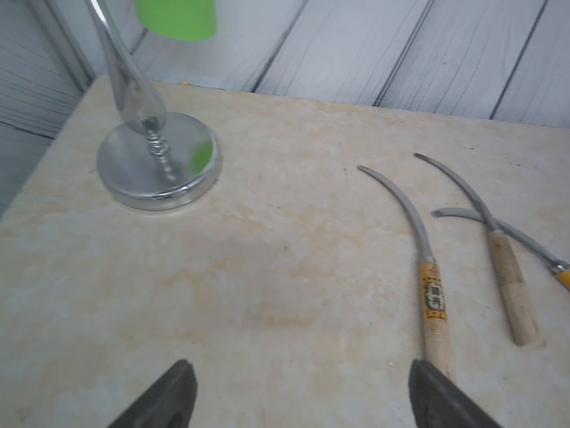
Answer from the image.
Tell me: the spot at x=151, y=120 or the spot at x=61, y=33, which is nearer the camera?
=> spot at x=151, y=120
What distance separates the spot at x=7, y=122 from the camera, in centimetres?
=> 34
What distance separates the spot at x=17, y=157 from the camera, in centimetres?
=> 35
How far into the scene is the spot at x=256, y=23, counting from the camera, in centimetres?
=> 36
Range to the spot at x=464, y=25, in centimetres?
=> 37
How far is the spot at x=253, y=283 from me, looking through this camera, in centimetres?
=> 26
